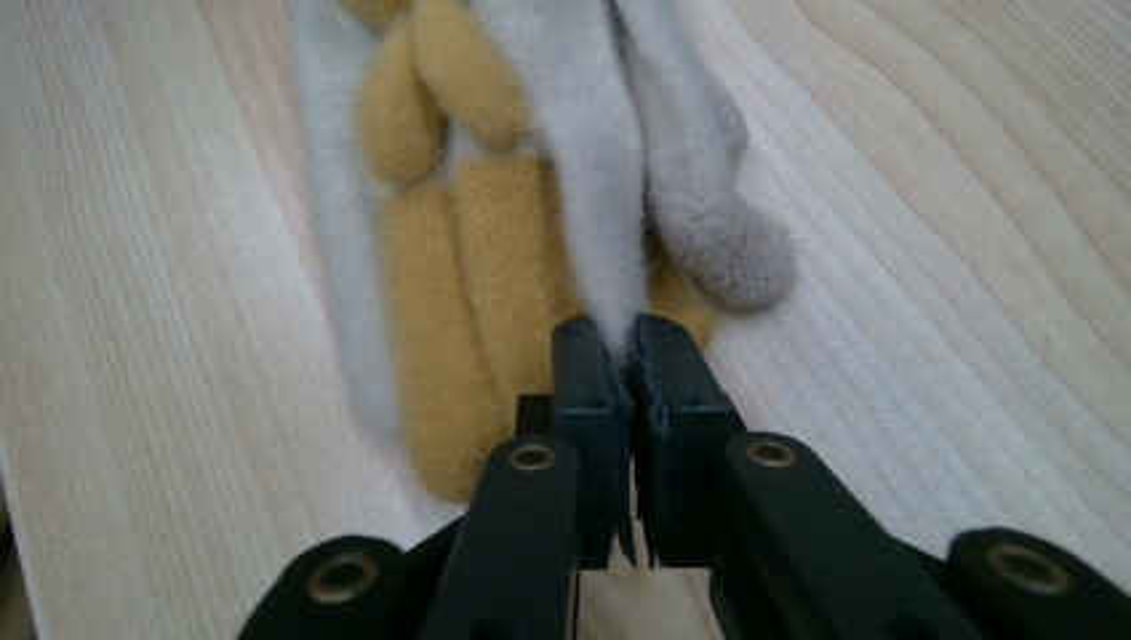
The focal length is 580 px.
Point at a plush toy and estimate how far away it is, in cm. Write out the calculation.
Location: (548, 121)
Opposite edges: (385, 253), (735, 194)
Size in pixels = sqrt((735 - 385)^2 + (253 - 194)^2) = 355 px
Physical size ≈ 6.9 cm
Depth = focal length * physical size / size in pixels = 580 * 6.9 / 355 = 11.3 cm
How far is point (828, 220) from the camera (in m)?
0.137
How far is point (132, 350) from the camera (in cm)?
13.9
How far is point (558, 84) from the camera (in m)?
0.105
